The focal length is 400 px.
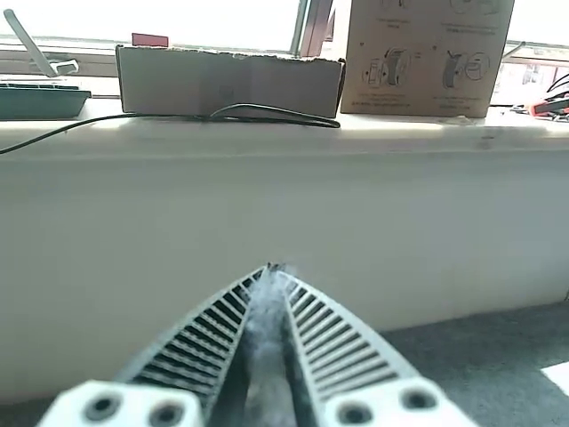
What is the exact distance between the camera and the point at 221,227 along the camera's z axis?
1.303 ft

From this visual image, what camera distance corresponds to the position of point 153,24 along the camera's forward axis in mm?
723

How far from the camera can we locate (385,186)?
0.441m

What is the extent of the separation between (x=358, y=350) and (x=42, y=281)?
0.355 metres

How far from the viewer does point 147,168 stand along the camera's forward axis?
0.348 m

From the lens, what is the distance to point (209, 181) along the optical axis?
37.3 cm

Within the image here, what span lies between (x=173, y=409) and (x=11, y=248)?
13.35 inches

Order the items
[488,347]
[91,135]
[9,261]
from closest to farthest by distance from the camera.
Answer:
[91,135]
[9,261]
[488,347]

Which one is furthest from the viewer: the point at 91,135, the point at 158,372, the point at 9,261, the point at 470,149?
the point at 470,149

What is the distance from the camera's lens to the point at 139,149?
32.7 cm

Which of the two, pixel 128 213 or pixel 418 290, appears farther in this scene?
pixel 418 290

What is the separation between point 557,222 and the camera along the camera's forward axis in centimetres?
55.5

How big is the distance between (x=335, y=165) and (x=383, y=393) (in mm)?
345

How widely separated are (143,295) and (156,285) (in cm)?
1.7

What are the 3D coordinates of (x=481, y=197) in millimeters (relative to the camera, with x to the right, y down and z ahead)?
(240, -19, 492)

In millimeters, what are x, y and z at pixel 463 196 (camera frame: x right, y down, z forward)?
(214, -21, 482)

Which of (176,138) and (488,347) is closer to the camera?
(176,138)

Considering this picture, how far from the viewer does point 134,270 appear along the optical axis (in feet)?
1.264

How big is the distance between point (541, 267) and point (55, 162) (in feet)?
2.038

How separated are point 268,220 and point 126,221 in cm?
13.5

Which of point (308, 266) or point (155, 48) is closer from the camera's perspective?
point (155, 48)

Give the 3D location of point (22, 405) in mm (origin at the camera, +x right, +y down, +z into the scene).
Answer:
(-259, 189, 395)

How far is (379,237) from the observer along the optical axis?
1.531 ft
